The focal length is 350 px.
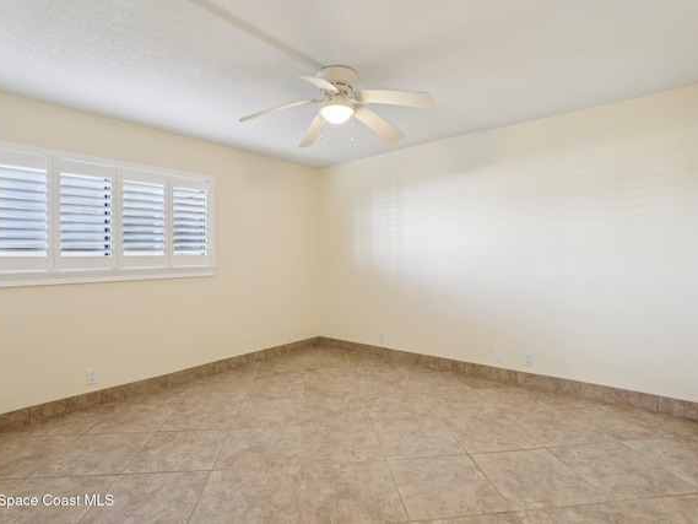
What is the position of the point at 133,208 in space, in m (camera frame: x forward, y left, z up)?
(3.45, 2.14, 0.53)

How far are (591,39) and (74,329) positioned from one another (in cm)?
452

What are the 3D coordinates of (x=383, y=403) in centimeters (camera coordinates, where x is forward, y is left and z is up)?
(329, -31, -131)

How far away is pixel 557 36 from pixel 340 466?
3020 millimetres

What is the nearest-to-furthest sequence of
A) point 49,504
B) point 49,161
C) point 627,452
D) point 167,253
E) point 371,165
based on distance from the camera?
point 49,504
point 627,452
point 49,161
point 167,253
point 371,165

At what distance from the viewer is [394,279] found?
15.4 feet

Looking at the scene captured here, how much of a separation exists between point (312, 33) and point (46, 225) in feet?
8.77

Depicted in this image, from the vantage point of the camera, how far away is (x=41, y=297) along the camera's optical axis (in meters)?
2.91

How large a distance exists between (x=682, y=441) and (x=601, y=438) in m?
0.54

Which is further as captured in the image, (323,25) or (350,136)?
(350,136)

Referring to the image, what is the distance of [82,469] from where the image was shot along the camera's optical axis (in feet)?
7.33

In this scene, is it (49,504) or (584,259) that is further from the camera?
(584,259)

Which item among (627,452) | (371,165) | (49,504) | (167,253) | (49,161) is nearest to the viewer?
(49,504)

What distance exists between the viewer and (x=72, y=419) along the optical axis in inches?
115

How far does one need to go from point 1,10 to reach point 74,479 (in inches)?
106

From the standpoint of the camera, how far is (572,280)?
3.44m

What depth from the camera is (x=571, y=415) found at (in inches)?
119

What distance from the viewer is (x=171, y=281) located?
377 cm

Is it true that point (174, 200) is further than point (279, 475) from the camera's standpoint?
Yes

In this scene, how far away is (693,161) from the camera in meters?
2.92

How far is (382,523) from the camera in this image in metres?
1.79

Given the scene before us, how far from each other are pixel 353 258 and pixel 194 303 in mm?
2210

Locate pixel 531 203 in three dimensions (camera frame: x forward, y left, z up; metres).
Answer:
(3.66, -1.86, 0.60)
